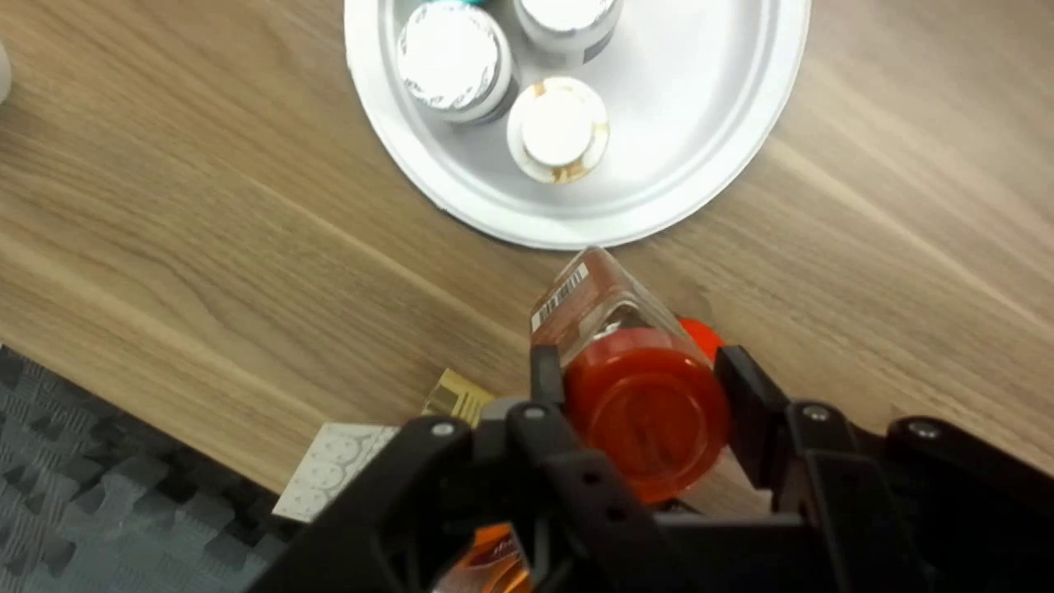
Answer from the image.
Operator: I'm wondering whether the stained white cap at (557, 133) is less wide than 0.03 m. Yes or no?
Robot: no
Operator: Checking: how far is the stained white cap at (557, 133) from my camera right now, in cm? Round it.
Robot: Looking through the camera, the stained white cap at (557, 133) is about 22 cm away.
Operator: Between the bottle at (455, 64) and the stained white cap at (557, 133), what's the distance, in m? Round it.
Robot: The Euclidean distance from the bottle at (455, 64) to the stained white cap at (557, 133) measures 0.05 m.
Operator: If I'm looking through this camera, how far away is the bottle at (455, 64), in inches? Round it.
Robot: From where the picture was taken, the bottle at (455, 64) is about 9 in away.
